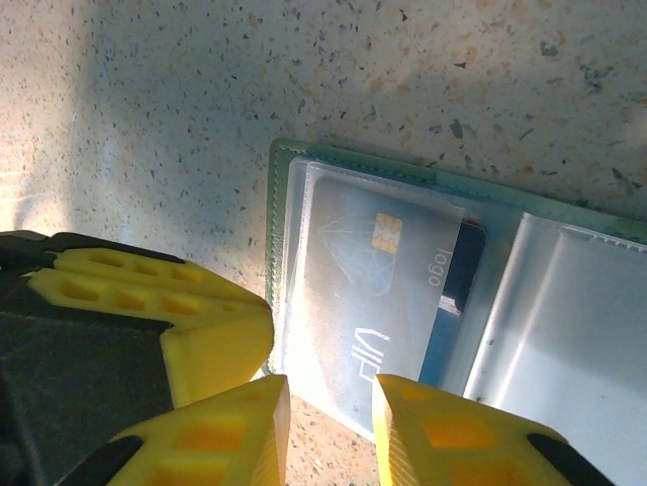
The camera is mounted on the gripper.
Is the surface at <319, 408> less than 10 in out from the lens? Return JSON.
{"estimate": true}

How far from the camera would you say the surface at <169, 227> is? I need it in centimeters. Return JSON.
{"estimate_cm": 20.6}

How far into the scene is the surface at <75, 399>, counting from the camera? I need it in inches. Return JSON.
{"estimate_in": 3.4}

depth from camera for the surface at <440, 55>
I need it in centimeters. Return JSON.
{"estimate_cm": 10.4}

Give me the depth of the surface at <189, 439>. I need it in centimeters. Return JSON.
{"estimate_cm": 6.9}

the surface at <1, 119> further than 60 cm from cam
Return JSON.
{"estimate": false}

